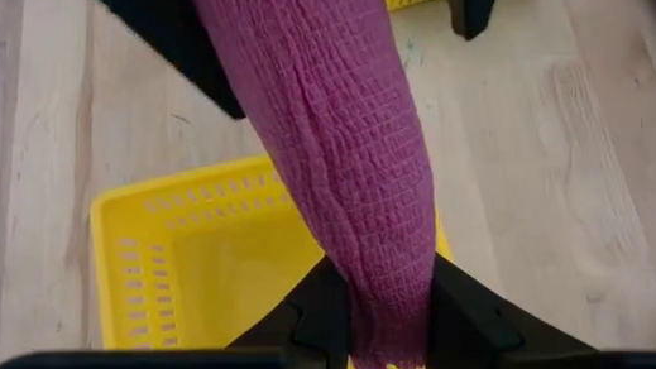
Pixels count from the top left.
camera to point (4, 128) distance pls

26.4 cm

camera to point (233, 331) distance pls

22.0 cm

camera to point (545, 253) distance pls

23.7 cm

camera to point (580, 253) distance pls

23.6 cm

camera to point (133, 195) distance pls

19.1 cm

camera to point (338, 334) distance pls

6.6 cm

